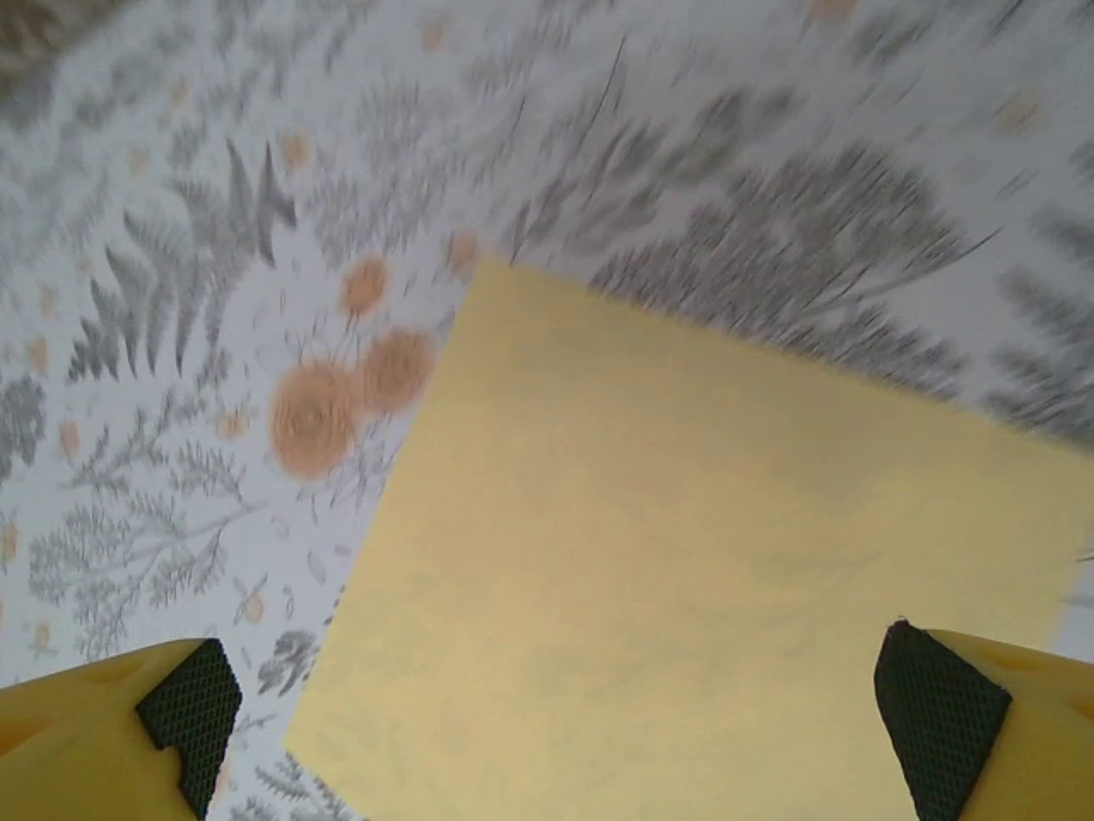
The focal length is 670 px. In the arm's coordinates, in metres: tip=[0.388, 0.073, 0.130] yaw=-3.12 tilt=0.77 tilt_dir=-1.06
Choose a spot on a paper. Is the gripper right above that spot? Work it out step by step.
Paper: pixel (684, 567)
Spot straight below the gripper: (717, 610)
Error right in the image ~ -0.009 m
Error up in the image ~ 0.012 m
Image right, in the arm's axes = (cos(yaw), sin(yaw)) = (cos(-3.12), sin(-3.12)) = (-1.000, -0.022)
Image up, in the arm's axes = (-sin(yaw), cos(yaw)) = (0.022, -1.000)
Move = error right * image right + error up * image up = -0.009 * (-1.000, -0.022) + 0.012 * (0.022, -1.000) = (0.009, -0.012) m
Goal = tip + move = (0.388, 0.073) + (0.009, -0.012) = (0.397, 0.061) m
Length of the move = sqrt(0.009**2 + (-0.012)**2) = 0.015 m
Lined up (within 0.02 m)? 0.015 < 0.02, so yes
